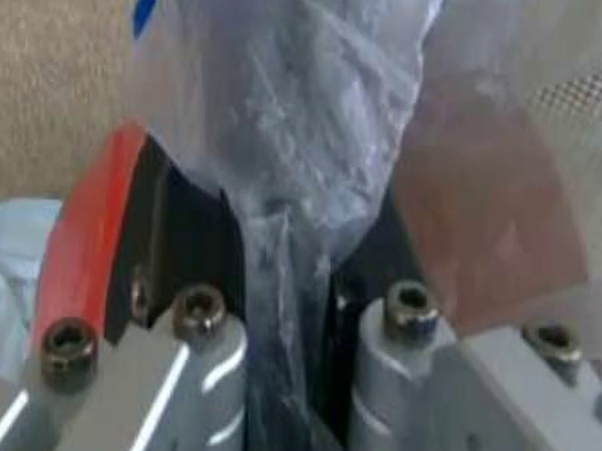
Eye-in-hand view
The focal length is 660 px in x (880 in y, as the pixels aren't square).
> Please compute the straight-line distance between the surface at x=27, y=228 and the surface at x=106, y=14.
(1) 16.4 in
(2) 9.0 in
(3) 5.0 in
(3) 5.0 in
> Which is nearer to us in this shot, the surface at x=27, y=228 or the surface at x=123, y=6?
(1) the surface at x=123, y=6
(2) the surface at x=27, y=228
(2) the surface at x=27, y=228
> Estimate how far the surface at x=78, y=36 lies from the surface at x=16, y=88 in the physical scene.
(1) 3.1 in
(2) 1.9 in
(3) 4.9 in
(2) 1.9 in
